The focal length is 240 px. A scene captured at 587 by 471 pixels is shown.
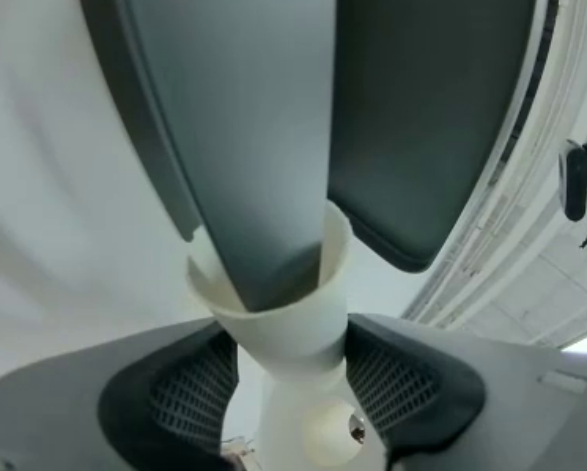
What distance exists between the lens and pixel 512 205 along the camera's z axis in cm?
131.3

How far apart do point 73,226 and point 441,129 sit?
0.664ft

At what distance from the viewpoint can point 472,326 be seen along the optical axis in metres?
2.574

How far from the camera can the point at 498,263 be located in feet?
4.994

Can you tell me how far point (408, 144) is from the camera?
0.263 ft

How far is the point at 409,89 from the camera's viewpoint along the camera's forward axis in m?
0.067

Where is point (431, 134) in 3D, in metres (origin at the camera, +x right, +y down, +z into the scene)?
(0.048, -0.034, 0.070)

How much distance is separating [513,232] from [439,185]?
6.281 feet

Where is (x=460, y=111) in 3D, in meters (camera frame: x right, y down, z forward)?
(0.051, -0.036, 0.057)

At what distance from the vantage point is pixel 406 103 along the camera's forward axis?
71 millimetres

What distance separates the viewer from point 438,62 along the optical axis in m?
0.053

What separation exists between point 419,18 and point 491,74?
2.9 cm

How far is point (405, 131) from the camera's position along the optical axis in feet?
0.257

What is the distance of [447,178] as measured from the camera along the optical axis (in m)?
0.075

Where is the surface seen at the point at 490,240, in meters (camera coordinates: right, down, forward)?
(1.573, 0.081, 1.598)
